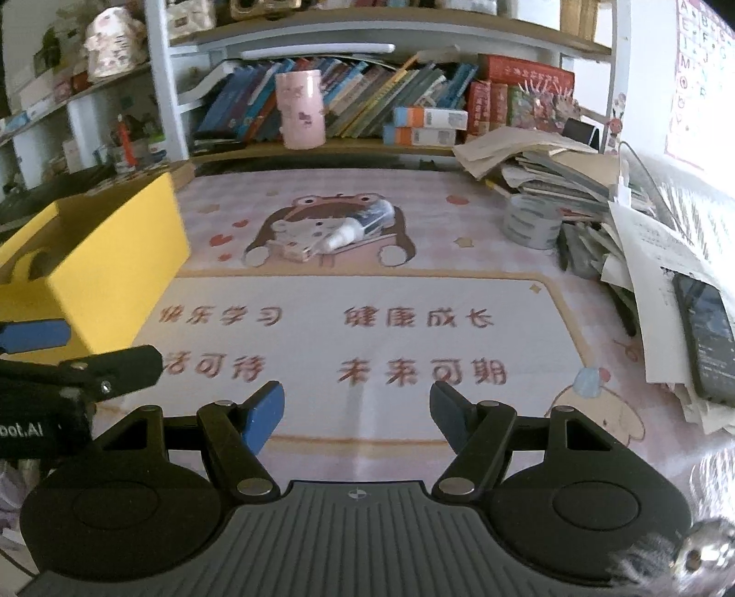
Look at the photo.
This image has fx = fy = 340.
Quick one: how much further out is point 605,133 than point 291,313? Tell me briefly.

17.3 cm, approximately.

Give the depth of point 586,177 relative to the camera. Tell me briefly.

Maybe 40.8 cm.

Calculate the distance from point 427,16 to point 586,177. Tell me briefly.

~40.3 cm

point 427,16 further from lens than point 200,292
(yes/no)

Yes.

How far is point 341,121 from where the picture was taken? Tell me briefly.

Approximately 66.1 cm.

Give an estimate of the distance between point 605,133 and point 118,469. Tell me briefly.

Approximately 81.4 cm.

